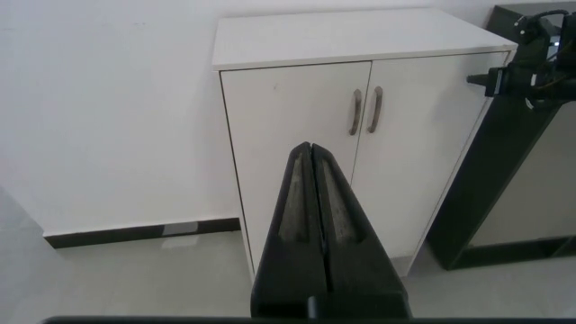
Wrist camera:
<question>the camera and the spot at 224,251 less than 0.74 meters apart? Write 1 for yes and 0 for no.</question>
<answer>0</answer>
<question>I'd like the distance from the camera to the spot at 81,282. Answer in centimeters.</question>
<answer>~92.0 centimeters</answer>
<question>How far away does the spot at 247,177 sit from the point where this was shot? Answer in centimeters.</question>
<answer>~58.3 centimeters</answer>
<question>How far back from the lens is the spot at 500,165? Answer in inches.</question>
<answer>~27.8 inches</answer>
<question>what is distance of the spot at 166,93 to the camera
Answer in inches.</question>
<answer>~27.9 inches</answer>
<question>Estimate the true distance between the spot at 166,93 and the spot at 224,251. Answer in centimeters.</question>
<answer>~56.6 centimeters</answer>
